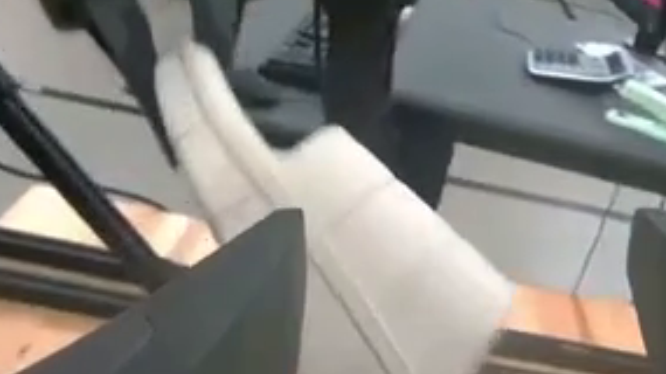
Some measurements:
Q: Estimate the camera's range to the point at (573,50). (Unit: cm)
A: 118.8 cm.
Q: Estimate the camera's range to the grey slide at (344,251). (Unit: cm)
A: 20.3 cm.
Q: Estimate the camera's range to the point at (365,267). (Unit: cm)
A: 20.2 cm.
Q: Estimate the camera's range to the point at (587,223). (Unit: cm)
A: 280.8 cm.
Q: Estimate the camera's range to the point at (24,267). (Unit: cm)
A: 74.6 cm.
